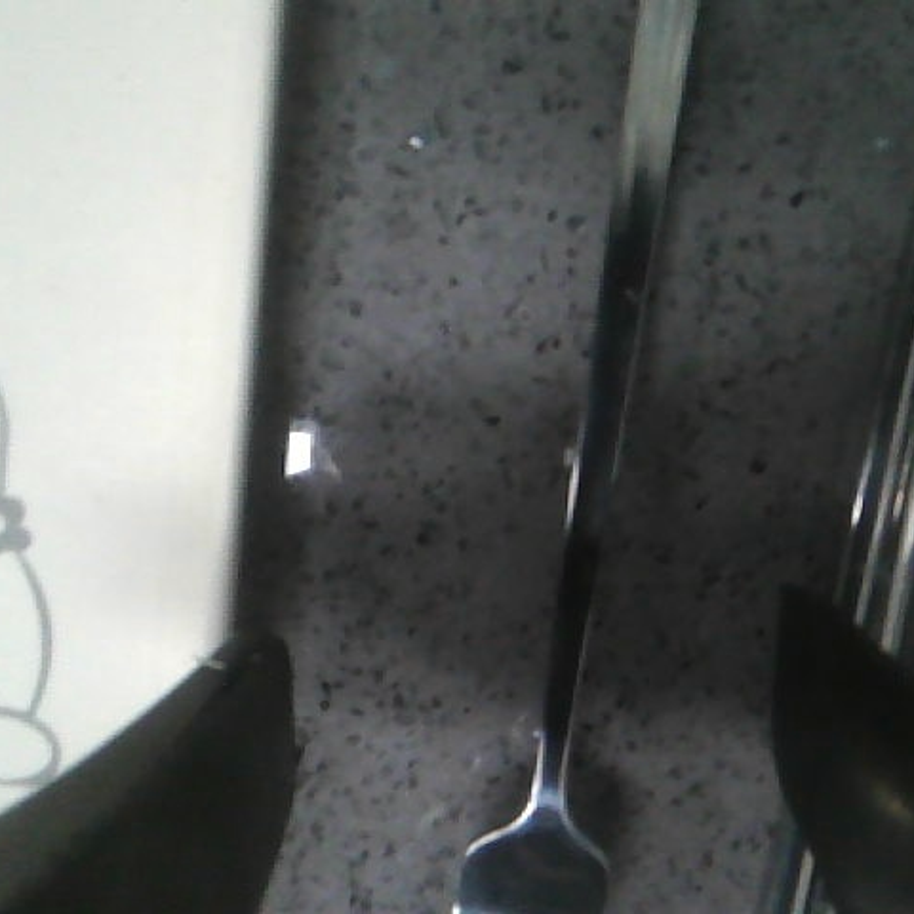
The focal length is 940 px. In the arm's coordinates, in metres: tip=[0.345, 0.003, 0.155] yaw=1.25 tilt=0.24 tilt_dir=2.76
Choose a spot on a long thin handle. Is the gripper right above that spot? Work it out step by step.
Long thin handle: pixel (652, 143)
Going straight down, the gripper lands at: (539, 600)
Offset right in the picture ≈ 0.018 m
Offset up in the picture ≈ 0.072 m
Picture right, in the arm's axes = (cos(yaw), sin(yaw)) = (cos(1.25), sin(1.25)) = (0.315, 0.949)
Picture up, in the arm's axes = (-sin(yaw), cos(yaw)) = (-0.949, 0.315)
Move = offset right × picture right + offset up × picture up = 0.018 × (0.315, 0.949) + 0.072 × (-0.949, 0.315) = (-0.063, 0.040) m
Goal = tip + move = (0.345, 0.003) + (-0.063, 0.040) = (0.282, 0.043) m
Distance to move = √((-0.063)² + 0.040²) = 0.075 m
Lined up (within 0.02 m)? 0.075 ≥ 0.02, so no
